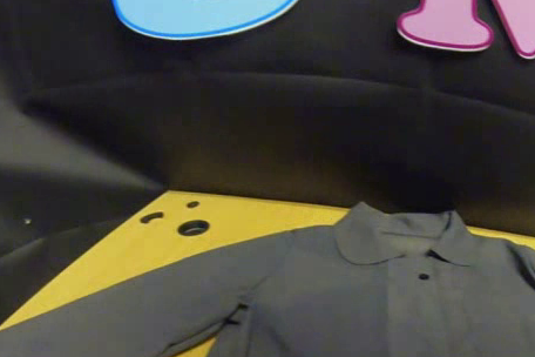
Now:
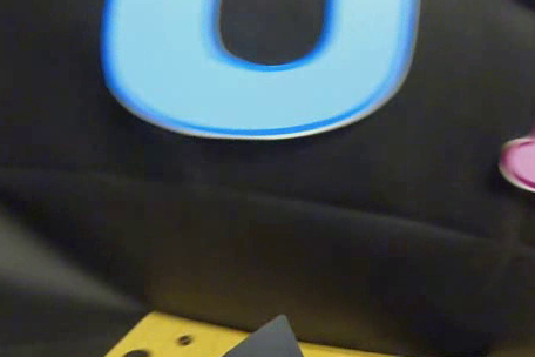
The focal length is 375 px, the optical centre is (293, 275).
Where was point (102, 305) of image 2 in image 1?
[129, 187]
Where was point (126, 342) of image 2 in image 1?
[145, 209]
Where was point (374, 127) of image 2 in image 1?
[297, 17]
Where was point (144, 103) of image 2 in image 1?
[142, 25]
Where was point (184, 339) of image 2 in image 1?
[193, 204]
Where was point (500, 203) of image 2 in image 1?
[407, 59]
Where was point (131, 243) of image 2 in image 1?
[147, 129]
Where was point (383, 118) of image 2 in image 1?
[301, 9]
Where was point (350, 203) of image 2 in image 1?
[292, 73]
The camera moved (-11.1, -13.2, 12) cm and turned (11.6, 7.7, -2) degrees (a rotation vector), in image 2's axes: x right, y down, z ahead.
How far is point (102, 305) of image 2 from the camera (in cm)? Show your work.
In image 1: (129, 187)
Lens distortion: too large to triangulate
Depth by eye ≈ 57.2 cm
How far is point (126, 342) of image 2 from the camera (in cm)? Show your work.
In image 1: (145, 209)
Lens distortion: too large to triangulate
Depth by eye ≈ 53.7 cm
